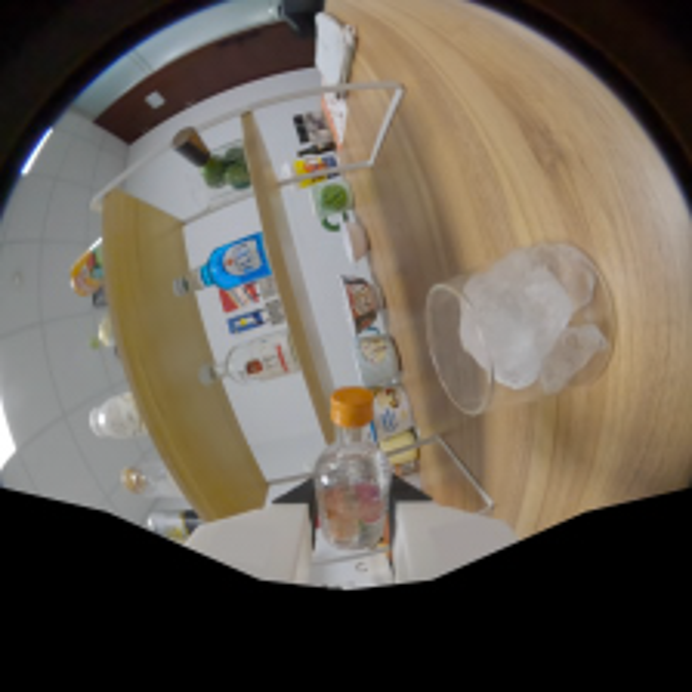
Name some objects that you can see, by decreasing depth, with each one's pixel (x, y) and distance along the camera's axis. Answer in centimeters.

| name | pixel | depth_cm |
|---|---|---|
| green lime | [332, 196] | 55.1 |
| clear liquor bottle | [270, 356] | 21.1 |
| blue liquor bottle | [245, 261] | 19.5 |
| green lime | [214, 171] | 16.8 |
| ice cube | [520, 307] | 8.7 |
| clear glass cup | [532, 322] | 8.6 |

